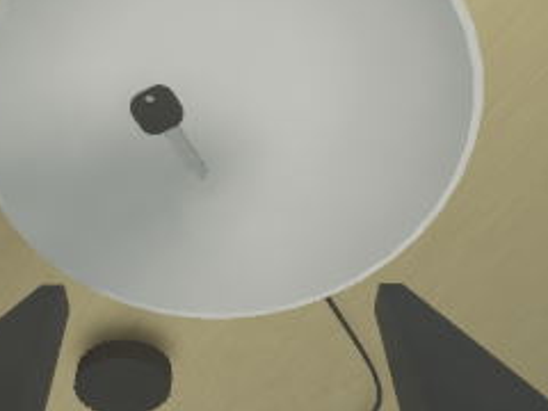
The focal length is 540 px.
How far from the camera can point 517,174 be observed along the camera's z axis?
0.877ft

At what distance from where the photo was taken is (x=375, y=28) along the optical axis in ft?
0.639

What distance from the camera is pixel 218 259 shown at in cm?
24.4

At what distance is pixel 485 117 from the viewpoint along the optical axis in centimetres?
24.5

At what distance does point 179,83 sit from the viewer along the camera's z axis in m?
0.209

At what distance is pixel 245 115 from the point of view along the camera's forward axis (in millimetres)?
222

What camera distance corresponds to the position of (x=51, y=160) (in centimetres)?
20.1

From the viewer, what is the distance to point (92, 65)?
0.194m
